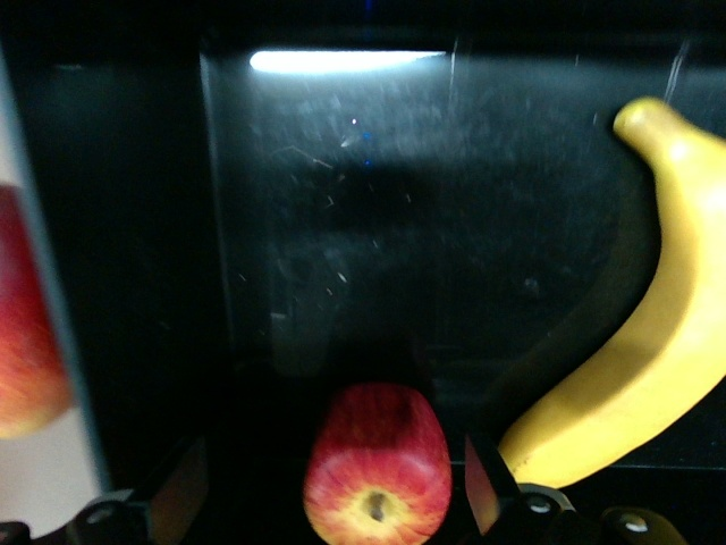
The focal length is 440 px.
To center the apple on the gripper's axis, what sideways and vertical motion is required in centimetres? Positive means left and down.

[-1.4, +2.0]

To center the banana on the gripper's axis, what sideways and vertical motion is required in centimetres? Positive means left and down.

[-13.2, -2.0]

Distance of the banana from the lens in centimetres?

19.6

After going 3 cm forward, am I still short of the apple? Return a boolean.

False

